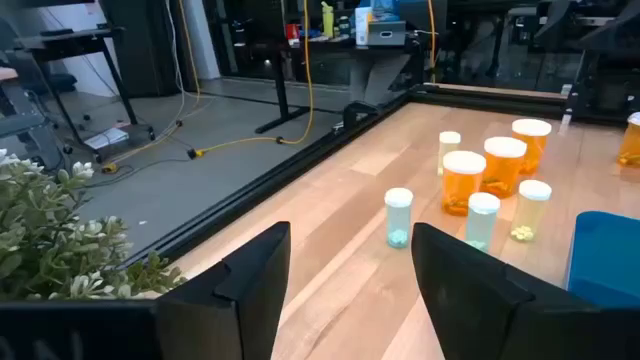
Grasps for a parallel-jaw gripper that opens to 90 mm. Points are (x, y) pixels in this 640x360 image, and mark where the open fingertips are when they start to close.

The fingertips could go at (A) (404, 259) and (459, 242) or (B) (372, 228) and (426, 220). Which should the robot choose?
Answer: B

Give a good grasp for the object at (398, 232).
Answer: [[373, 227], [419, 211]]

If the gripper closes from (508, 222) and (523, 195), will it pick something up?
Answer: Yes

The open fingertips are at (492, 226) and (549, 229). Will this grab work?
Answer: No

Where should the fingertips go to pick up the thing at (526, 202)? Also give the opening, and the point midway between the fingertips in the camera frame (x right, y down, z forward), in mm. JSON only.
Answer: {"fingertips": [[502, 211], [555, 212]], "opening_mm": 49, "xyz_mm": [204, 28, 318]}

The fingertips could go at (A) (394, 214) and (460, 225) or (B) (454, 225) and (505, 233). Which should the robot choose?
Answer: B

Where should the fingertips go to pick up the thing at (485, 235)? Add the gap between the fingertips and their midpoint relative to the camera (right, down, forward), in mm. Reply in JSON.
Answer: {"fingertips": [[454, 217], [505, 238]], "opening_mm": 50, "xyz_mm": [148, 42, 308]}

